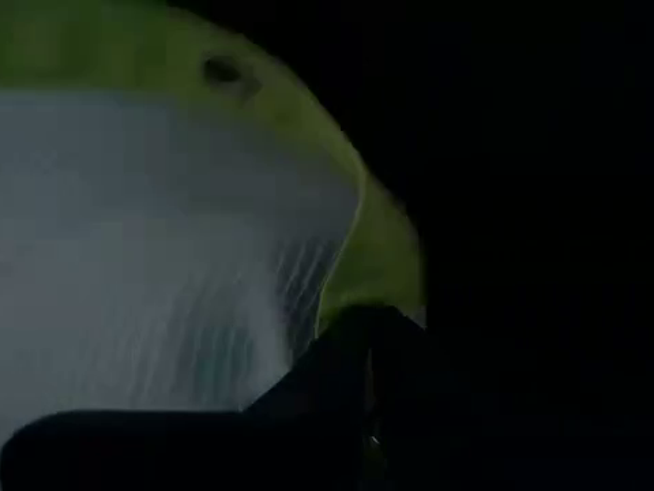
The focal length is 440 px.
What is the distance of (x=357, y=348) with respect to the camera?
8.1cm

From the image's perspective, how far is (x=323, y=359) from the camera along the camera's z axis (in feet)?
0.24

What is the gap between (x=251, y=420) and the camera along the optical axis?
35 mm

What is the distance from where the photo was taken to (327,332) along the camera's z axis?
87 millimetres

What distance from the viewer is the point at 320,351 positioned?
0.08 metres

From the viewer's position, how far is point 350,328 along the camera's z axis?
0.09 m
